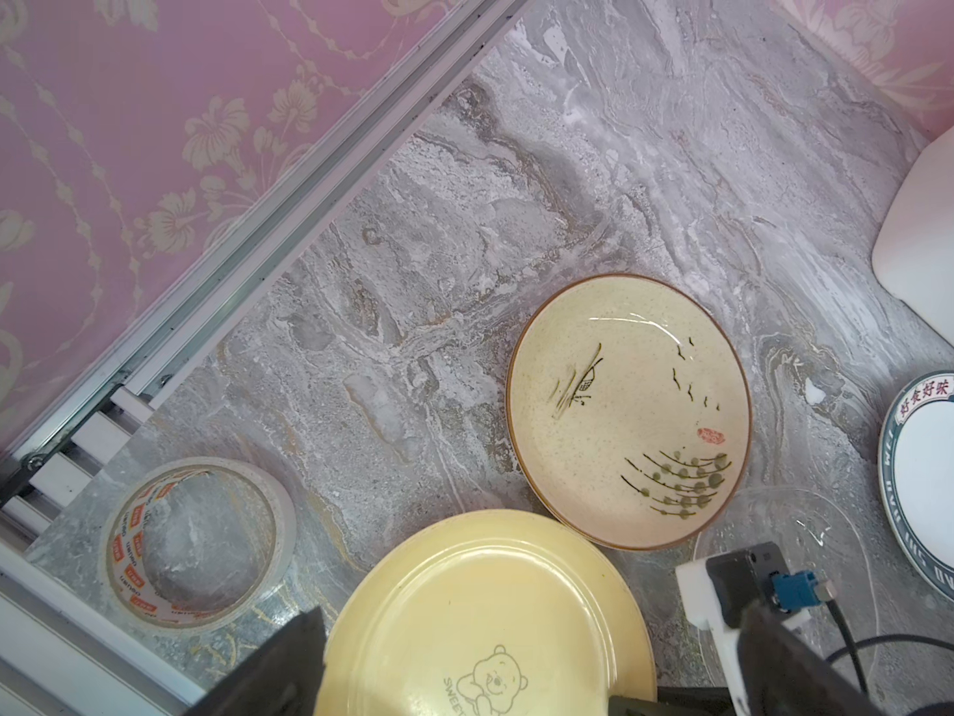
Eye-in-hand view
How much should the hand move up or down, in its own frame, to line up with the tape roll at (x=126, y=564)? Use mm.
down by 101
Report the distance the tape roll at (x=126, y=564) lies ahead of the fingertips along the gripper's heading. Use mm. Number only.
108
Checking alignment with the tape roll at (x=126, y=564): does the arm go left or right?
left
